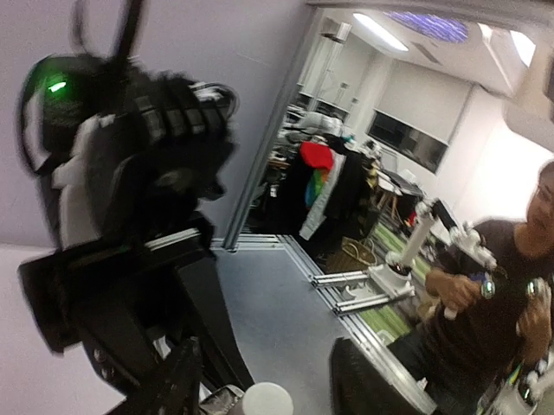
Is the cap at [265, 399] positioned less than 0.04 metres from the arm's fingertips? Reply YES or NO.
YES
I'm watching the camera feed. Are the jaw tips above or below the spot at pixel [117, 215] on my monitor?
below
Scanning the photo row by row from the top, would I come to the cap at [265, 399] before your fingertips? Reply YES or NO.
NO
